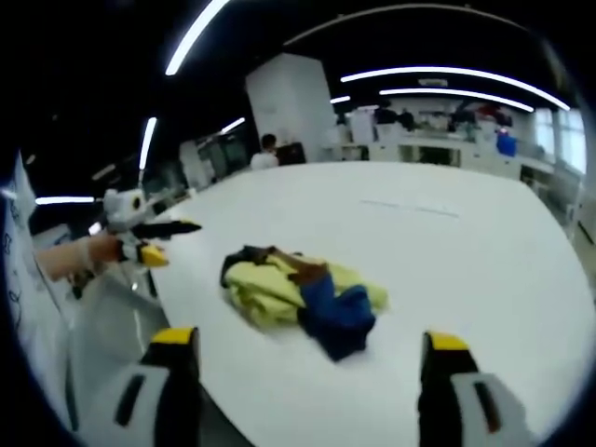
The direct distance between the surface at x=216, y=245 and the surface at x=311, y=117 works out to 2824 mm.
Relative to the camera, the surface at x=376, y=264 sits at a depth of 319 mm.
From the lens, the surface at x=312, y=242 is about 425 mm away.
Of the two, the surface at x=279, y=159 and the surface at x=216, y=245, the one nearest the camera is the surface at x=216, y=245.
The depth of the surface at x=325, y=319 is 200 mm.
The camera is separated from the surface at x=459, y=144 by 1654 mm.
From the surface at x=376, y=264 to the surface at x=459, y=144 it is 2545 mm.
